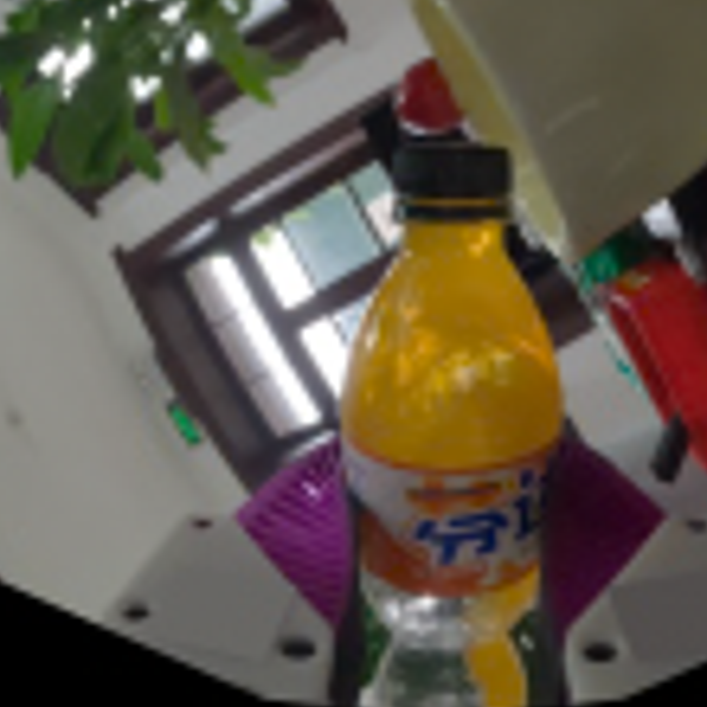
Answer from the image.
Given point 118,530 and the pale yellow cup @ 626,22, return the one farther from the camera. Point 118,530
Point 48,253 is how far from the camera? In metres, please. Approximately 3.347m
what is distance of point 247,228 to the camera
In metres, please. Approximately 3.720m
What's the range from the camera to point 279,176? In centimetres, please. Approximately 321.6cm
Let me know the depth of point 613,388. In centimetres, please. Approximately 329.4cm
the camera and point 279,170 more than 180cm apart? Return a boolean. True
